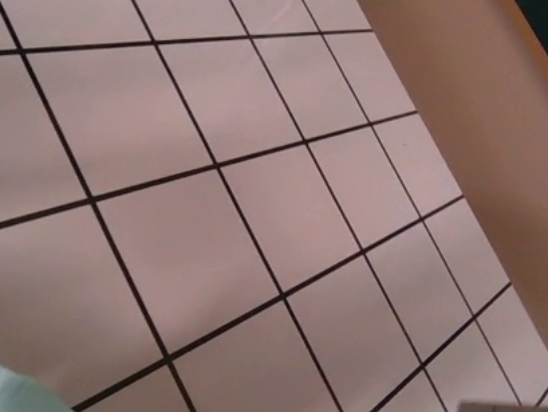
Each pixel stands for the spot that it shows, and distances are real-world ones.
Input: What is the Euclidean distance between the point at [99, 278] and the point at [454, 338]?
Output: 12.4 inches.
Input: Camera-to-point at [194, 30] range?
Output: 16.3 inches.
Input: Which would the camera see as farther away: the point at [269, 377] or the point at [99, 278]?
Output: The point at [269, 377].
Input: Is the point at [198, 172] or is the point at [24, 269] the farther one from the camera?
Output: The point at [198, 172].
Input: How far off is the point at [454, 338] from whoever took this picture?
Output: 18.1 inches.
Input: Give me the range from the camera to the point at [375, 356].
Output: 15.3 inches.
